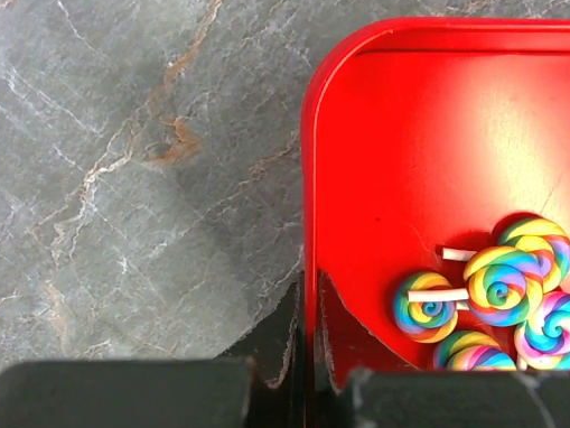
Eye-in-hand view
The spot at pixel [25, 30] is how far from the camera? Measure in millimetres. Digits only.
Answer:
142
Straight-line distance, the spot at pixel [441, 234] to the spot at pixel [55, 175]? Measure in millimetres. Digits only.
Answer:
130
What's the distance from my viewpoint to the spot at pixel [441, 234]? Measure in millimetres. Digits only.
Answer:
142
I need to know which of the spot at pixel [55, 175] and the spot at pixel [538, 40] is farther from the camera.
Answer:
spot at pixel [55, 175]
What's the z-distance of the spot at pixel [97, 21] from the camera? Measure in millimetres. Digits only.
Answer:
140
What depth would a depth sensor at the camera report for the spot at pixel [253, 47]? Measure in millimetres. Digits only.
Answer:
138
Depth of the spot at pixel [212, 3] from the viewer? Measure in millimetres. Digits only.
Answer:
136
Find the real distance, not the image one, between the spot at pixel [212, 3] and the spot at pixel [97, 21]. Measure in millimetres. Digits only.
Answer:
36
